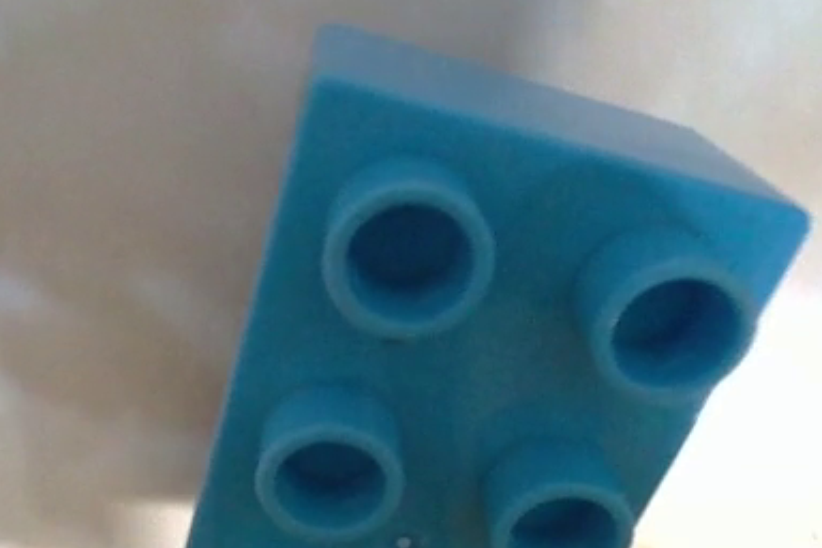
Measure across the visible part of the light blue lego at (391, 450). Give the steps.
True span ≈ 3.0 cm
Edge pixels: (225, 407), (639, 516)
Apparent span = sqrt((639 - 225)^2 + (516 - 407)^2) = 428 px
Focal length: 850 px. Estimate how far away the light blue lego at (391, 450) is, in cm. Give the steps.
Distance = focal length * true span / apparent span = 850 * 3.0 / 428 = 6.0 cm
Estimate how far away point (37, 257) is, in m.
0.083
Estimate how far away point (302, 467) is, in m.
0.062
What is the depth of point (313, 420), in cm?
5.6
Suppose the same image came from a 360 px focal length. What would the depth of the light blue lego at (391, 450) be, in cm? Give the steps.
Distance = focal length * true span / apparent span = 360 * 3.0 / 428 = 2.5 cm
